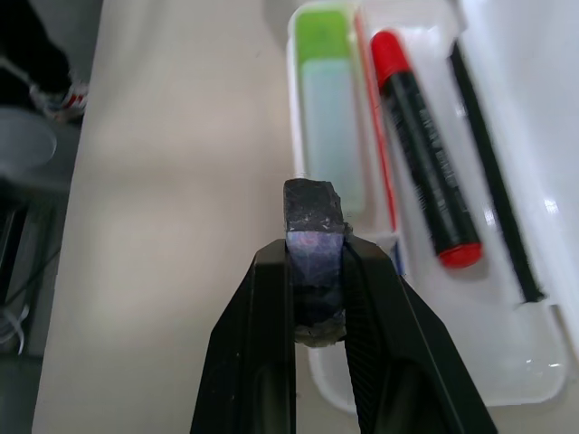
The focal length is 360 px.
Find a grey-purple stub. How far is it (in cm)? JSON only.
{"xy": [311, 238], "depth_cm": 8.7}
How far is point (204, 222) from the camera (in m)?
0.17
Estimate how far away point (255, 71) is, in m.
0.20
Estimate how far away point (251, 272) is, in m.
0.08
